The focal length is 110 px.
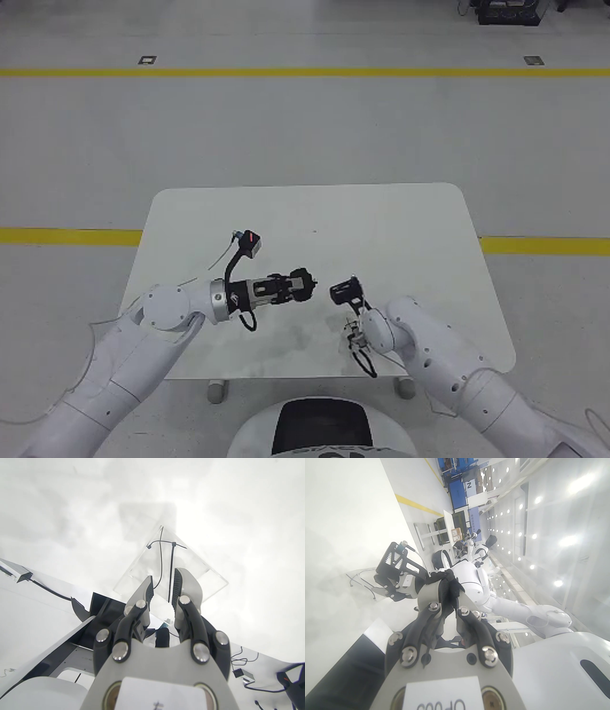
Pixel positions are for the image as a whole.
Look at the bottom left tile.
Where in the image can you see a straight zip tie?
(171, 572)

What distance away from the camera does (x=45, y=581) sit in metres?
1.003

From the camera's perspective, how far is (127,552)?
15.0cm

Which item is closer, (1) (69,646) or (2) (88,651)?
(1) (69,646)

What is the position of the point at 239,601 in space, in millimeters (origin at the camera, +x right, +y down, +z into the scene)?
(129, 42, 175)

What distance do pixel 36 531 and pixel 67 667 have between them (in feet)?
1.594

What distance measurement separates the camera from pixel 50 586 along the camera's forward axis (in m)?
1.030

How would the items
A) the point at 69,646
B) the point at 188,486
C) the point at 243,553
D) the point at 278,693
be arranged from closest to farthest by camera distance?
the point at 188,486 → the point at 243,553 → the point at 69,646 → the point at 278,693

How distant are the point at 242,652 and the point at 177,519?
176.1cm

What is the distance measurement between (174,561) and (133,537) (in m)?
0.064

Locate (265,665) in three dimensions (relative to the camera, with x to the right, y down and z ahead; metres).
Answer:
(1.297, 1.120, 1.322)

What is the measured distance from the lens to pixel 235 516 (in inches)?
4.80

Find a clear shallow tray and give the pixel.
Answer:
(204,575)

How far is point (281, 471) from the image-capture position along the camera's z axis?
102 millimetres

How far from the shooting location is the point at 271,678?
1432mm

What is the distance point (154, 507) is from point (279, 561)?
0.582 ft

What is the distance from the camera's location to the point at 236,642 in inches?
8.63

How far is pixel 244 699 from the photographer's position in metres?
1.775

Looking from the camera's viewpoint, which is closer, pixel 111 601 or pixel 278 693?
pixel 111 601
